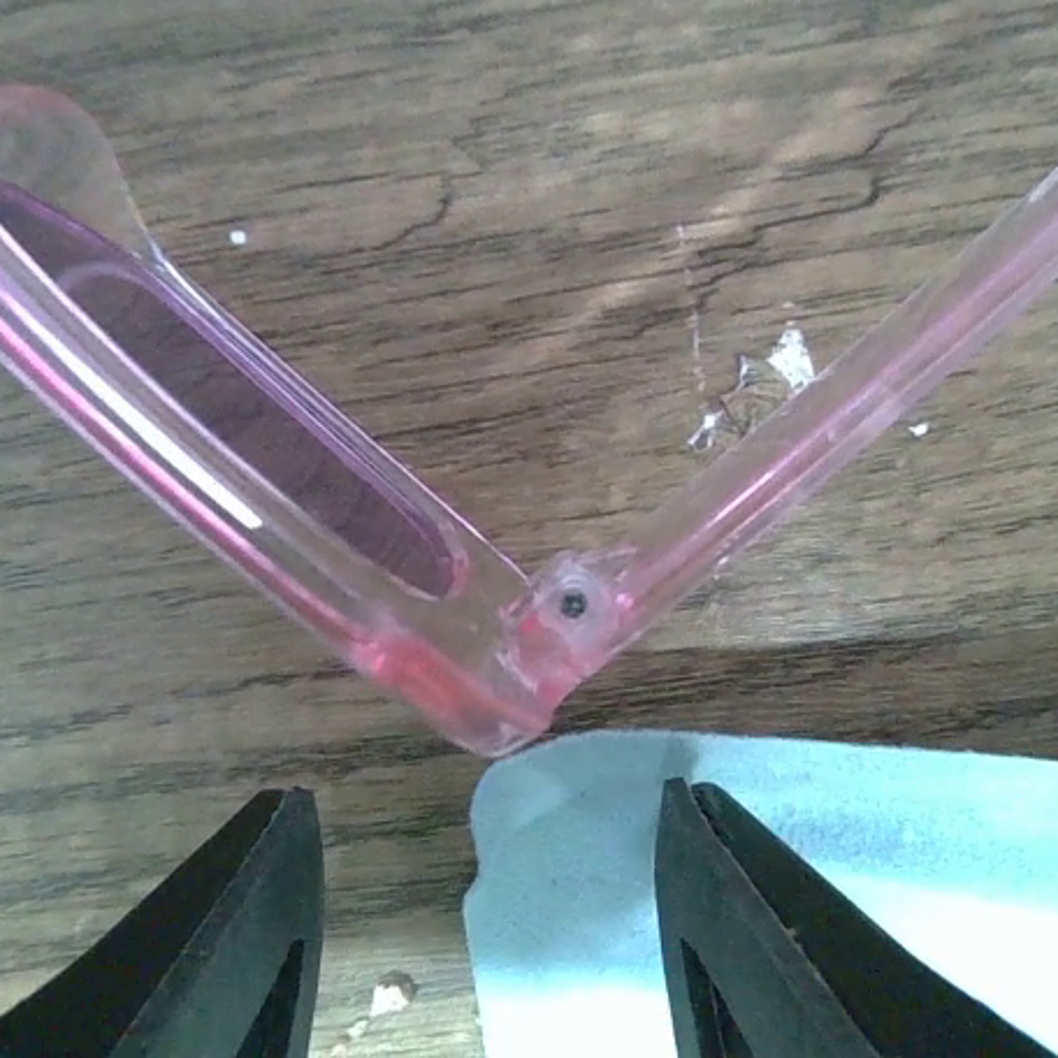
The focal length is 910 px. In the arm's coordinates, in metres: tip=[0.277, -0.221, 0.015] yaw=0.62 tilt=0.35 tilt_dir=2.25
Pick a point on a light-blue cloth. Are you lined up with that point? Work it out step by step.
Light-blue cloth: pixel (1056, 885)
Where the gripper would land: (492, 811)
Offset right in the image ≈ 0.062 m
Offset up in the image ≈ -0.008 m
Image right, in the arm's axes = (cos(yaw), sin(yaw)) = (cos(0.62), sin(0.62)) = (0.814, 0.581)
Image up, in the arm's axes = (-sin(yaw), cos(yaw)) = (-0.581, 0.814)
Move = offset right · image right + offset up · image up = 0.062 · (0.814, 0.581) + (-0.008) · (-0.581, 0.814) = (0.055, 0.030) m
Target = tip + move = (0.277, -0.221) + (0.055, 0.030) = (0.332, -0.191) m
Length of the move = √(0.055² + 0.030²) = 0.063 m
Lined up (within 0.02 m)? 0.063 ≥ 0.02, so no
